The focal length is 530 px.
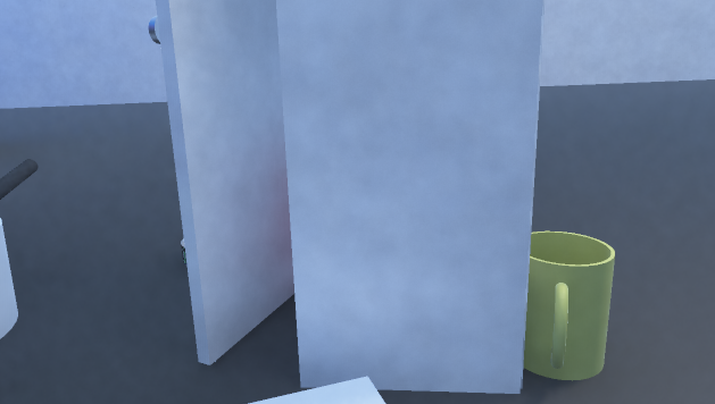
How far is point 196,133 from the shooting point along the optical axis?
451mm

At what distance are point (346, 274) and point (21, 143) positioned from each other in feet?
5.969

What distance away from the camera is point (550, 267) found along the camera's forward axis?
1.504ft

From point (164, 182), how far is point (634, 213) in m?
0.954

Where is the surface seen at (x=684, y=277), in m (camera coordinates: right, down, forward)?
(0.396, 0.091, 0.676)

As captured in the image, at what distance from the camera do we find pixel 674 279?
0.670 metres

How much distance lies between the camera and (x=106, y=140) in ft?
5.922

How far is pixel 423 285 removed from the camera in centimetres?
44.0

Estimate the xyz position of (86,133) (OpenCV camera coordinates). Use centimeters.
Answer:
(-104.8, -26.6, 197.6)

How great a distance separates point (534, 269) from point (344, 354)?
179 millimetres

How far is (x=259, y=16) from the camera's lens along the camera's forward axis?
0.522 metres

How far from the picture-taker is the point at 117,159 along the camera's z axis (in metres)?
1.473

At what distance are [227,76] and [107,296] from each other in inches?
13.64

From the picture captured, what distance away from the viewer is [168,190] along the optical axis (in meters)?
1.133
